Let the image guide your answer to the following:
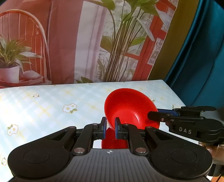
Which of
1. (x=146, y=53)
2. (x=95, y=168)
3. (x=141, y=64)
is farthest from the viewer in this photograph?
(x=141, y=64)

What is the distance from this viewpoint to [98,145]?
24.5 centimetres

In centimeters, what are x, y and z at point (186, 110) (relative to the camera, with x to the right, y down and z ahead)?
(15.8, 3.3, 17.1)

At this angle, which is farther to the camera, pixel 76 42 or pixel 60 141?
pixel 76 42

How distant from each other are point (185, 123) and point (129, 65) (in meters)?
0.404

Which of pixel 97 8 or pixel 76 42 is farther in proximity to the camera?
pixel 76 42

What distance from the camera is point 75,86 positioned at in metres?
0.397

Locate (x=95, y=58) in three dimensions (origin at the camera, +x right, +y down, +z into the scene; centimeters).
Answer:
(-6.0, -14.9, 42.4)

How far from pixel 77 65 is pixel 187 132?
0.440 m

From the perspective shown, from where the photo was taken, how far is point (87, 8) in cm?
26.3

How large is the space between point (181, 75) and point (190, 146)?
63.8cm

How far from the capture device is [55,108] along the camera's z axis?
0.295m

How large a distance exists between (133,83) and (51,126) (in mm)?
395

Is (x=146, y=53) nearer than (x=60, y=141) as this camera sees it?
No

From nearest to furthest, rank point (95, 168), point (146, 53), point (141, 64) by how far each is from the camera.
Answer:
1. point (95, 168)
2. point (146, 53)
3. point (141, 64)

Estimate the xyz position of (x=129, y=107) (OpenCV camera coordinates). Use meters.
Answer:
(0.044, 0.030, 0.232)

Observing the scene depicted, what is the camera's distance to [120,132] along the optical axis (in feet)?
0.333

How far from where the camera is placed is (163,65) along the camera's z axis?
585 millimetres

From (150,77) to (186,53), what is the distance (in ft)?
1.109

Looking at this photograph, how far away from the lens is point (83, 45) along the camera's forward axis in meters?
0.368

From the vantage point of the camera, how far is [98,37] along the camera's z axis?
36.1 centimetres

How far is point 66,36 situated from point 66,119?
0.952 ft

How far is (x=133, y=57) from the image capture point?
45.6 cm
